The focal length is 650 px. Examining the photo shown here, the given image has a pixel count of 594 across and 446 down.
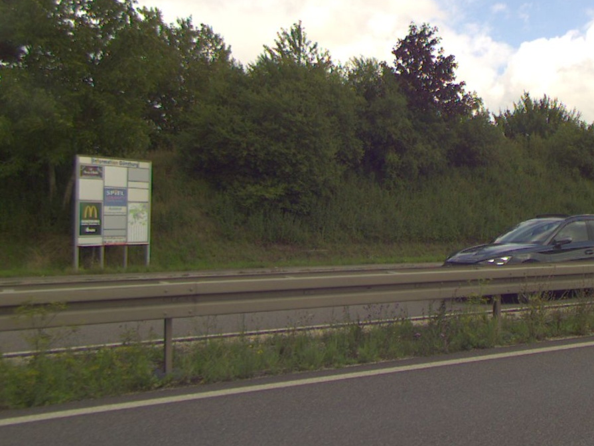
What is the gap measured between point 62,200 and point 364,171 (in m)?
14.4

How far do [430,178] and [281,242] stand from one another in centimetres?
1046

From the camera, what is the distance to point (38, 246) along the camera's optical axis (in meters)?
22.1

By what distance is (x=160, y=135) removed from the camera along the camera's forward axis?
34.1 m

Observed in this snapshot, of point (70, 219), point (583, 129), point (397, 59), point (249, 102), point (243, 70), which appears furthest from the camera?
point (583, 129)

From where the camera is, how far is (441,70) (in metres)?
33.3

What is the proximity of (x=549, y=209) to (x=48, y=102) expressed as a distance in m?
24.0

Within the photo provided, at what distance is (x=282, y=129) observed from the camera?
86.8ft

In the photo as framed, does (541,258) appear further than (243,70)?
No

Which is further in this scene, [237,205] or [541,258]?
[237,205]

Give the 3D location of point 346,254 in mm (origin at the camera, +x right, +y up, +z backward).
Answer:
(1863, -1113, -23826)

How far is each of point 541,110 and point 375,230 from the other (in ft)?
88.5

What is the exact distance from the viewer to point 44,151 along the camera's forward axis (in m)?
21.4

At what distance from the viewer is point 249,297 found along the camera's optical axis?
6352 mm

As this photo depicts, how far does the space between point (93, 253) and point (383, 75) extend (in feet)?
54.6

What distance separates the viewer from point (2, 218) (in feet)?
73.9

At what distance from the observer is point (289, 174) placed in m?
27.0

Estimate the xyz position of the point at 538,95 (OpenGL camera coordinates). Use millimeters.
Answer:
(18743, 9492, -48459)

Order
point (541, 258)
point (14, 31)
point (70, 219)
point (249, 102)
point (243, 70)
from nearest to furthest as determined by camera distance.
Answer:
1. point (541, 258)
2. point (14, 31)
3. point (70, 219)
4. point (249, 102)
5. point (243, 70)

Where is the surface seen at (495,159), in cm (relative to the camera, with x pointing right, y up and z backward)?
(1166, 352, -3713)

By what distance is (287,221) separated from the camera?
26031mm

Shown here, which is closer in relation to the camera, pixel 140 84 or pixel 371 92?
pixel 140 84

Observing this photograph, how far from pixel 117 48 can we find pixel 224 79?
6.95 meters
